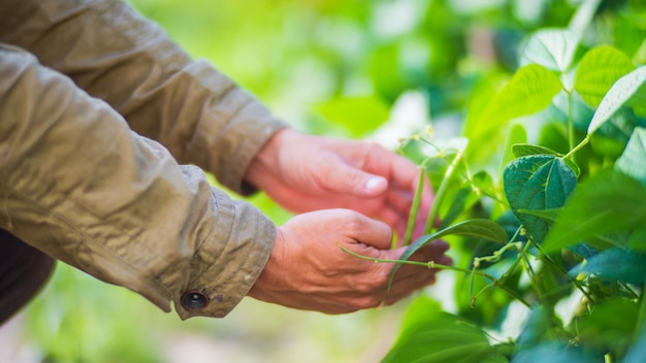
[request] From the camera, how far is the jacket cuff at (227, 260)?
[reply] Roughly 91 cm from the viewpoint.
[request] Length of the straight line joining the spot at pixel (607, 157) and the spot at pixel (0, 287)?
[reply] 56 cm
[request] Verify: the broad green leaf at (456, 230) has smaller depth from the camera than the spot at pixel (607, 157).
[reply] Yes.
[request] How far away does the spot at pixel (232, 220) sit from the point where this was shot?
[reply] About 91 cm.
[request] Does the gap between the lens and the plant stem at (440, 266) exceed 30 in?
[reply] Yes.
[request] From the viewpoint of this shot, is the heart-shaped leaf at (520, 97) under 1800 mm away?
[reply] Yes.
